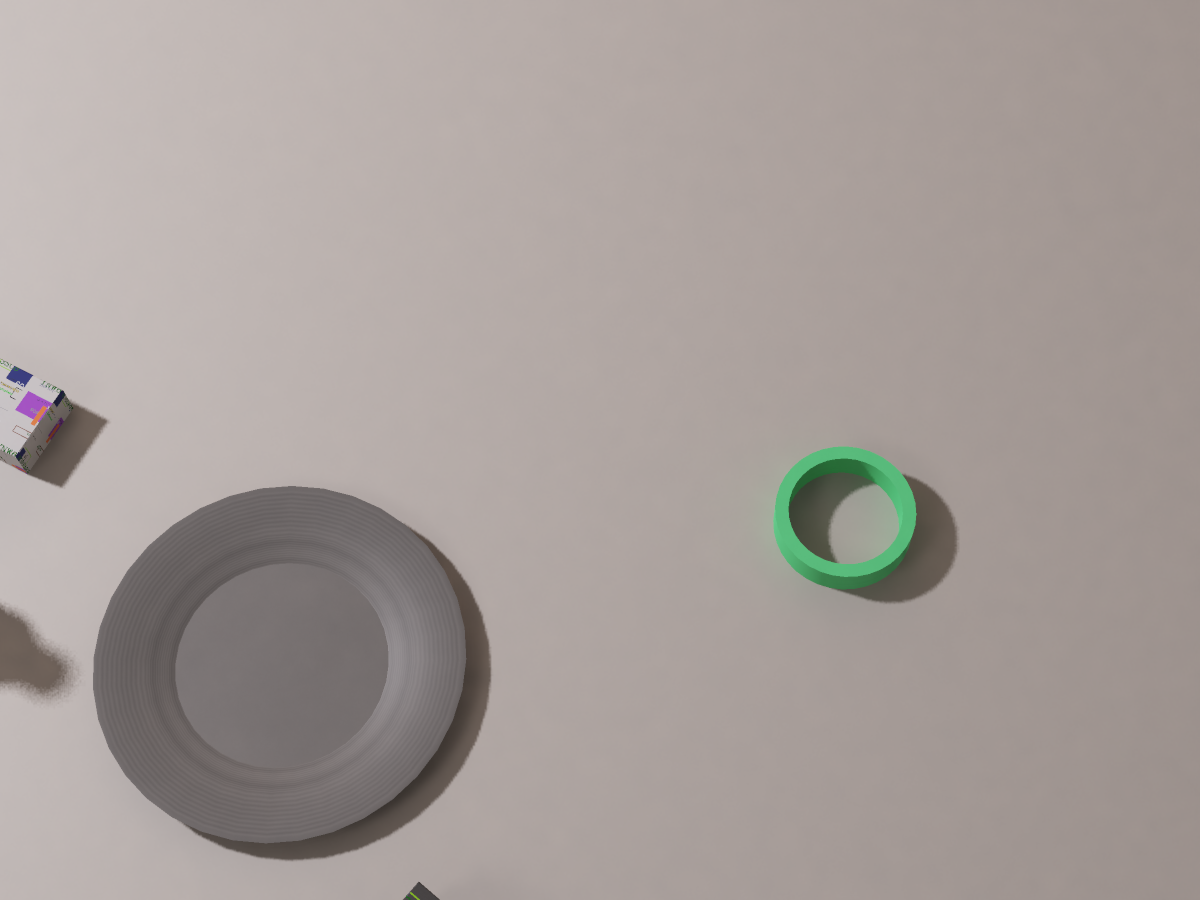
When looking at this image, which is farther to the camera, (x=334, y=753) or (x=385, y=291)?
(x=385, y=291)

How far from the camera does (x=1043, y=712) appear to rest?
1.411 metres

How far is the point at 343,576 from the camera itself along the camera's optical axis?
145.4 centimetres

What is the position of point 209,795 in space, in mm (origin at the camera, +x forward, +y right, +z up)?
(1388, -250, -221)

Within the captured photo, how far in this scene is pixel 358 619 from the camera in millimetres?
1442

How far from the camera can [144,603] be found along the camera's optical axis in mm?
1441

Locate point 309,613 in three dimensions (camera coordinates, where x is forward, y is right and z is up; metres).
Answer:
(1.445, -0.193, -0.109)

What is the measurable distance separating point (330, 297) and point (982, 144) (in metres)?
0.487

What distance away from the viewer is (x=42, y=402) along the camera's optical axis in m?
1.483

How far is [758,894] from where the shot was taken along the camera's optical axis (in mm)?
1367

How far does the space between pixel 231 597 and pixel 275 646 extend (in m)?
0.047

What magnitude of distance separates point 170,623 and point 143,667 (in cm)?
3.5

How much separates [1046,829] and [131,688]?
0.598 m

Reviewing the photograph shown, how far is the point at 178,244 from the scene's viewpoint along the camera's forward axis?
1.565 meters

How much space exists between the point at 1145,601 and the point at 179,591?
643mm

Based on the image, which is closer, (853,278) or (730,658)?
(730,658)

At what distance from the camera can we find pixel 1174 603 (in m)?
1.439

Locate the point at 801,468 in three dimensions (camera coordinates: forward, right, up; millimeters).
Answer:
(1458, 135, -12)

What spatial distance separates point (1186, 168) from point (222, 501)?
0.729 meters

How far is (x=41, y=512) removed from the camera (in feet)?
4.864
